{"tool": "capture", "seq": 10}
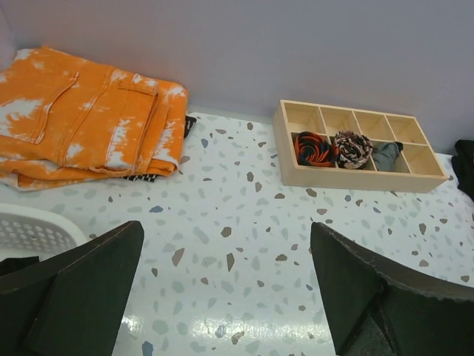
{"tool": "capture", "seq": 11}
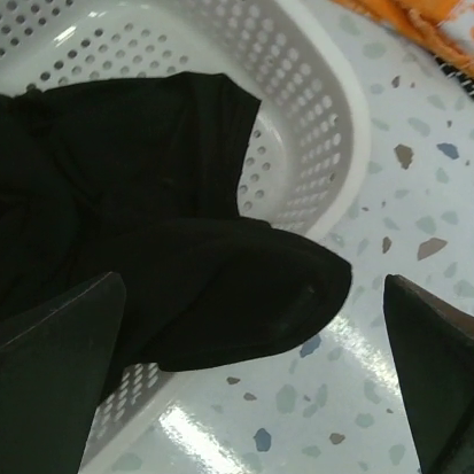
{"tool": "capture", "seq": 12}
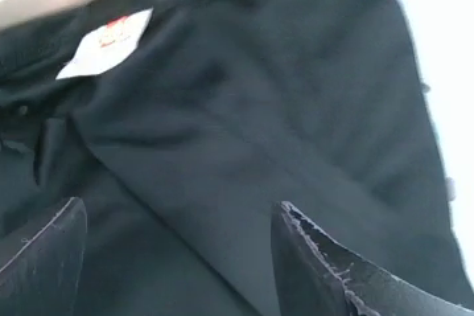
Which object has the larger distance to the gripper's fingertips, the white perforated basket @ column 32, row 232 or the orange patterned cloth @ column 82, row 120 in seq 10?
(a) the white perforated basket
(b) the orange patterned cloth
(b) the orange patterned cloth

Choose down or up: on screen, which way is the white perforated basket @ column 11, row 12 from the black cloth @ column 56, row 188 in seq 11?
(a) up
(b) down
(a) up

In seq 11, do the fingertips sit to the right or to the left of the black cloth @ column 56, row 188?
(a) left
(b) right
(b) right

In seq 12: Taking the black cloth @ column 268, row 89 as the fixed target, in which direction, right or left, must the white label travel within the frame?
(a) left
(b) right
(b) right

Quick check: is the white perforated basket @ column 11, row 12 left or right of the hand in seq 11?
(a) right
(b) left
(b) left

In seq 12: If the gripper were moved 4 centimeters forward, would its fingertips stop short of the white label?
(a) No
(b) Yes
(b) Yes

